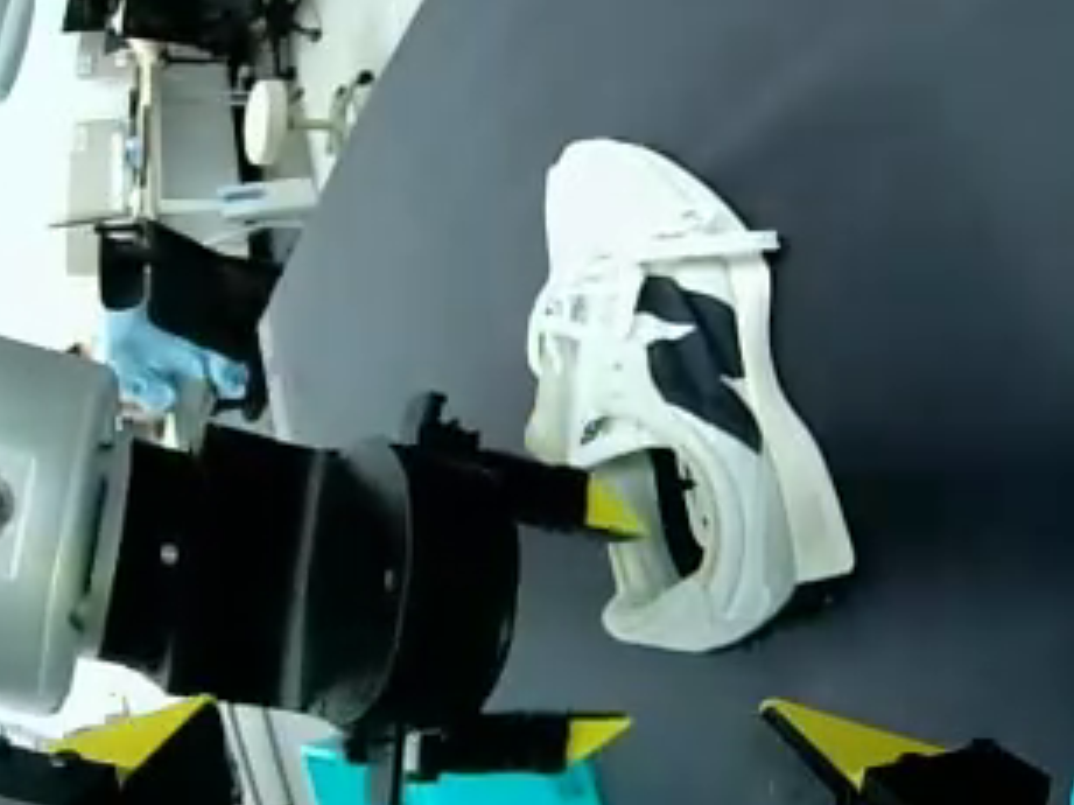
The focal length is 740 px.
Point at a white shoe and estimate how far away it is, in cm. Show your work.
Position in the image: (648, 330)
Endpoints: (530, 424), (772, 365)
Apparent size = sqrt((772 - 530)^2 + (424 - 365)^2) = 249 px
Actual size: about 12.6 cm
Distance from the camera = focal length * actual size / apparent size = 740 * 12.6 / 249 = 37.4 cm
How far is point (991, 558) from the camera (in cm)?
26.6
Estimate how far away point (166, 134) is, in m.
3.713
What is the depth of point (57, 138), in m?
3.398
